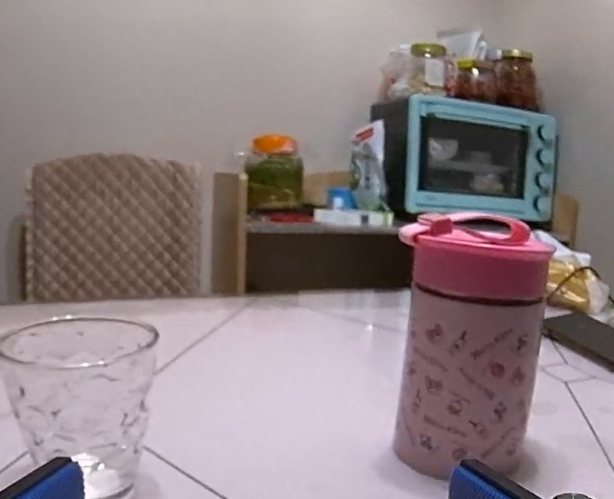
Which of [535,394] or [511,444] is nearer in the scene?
[511,444]

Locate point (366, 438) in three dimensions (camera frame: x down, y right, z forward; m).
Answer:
(0.129, 0.042, 0.379)

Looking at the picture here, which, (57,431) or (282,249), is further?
(282,249)

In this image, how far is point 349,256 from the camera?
4.930 feet

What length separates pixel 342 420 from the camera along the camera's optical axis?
1.331ft

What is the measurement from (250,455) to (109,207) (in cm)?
104.3

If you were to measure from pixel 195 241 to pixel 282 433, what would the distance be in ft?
3.293

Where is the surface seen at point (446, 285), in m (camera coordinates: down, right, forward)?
(0.020, 0.082, 0.328)

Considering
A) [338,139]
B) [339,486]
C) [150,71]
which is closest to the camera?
[339,486]

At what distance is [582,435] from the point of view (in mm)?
389

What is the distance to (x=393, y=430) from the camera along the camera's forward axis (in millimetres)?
393

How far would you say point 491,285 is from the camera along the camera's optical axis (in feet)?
1.025

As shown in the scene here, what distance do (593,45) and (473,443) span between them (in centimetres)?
131.3

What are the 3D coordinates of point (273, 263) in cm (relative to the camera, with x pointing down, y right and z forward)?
(3.5, -8.3, 142.8)

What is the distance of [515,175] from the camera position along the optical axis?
4.656 ft

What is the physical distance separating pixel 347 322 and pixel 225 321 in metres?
0.140

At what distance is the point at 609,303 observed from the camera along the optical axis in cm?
80.3

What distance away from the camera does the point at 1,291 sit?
53.07 inches

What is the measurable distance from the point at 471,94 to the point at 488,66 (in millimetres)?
104

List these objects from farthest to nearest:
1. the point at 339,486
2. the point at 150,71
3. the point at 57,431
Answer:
the point at 150,71 → the point at 339,486 → the point at 57,431

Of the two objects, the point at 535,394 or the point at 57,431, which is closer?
the point at 57,431

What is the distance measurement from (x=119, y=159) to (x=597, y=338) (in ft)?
3.517

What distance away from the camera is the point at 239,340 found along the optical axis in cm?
57.1
